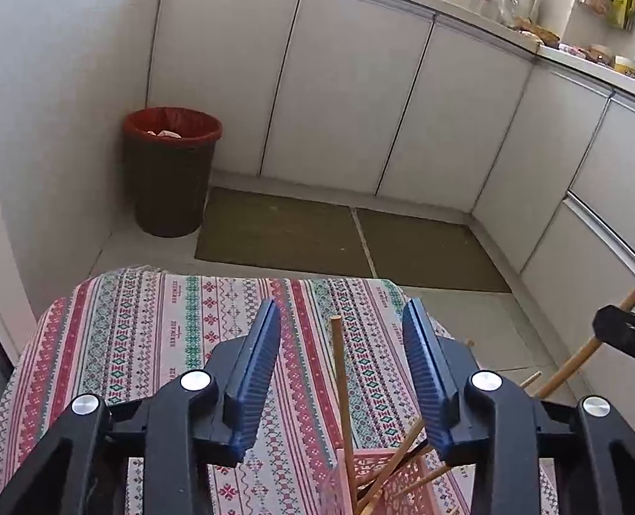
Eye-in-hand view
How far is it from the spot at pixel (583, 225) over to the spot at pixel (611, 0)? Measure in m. 1.096 m
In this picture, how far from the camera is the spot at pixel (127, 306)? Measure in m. 0.462 m
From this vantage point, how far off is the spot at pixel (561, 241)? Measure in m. 0.910 m
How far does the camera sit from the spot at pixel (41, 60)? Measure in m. 0.398 m
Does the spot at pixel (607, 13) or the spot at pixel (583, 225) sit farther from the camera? The spot at pixel (607, 13)
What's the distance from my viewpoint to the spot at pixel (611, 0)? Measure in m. 0.919 m
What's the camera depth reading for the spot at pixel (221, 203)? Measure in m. 1.186 m
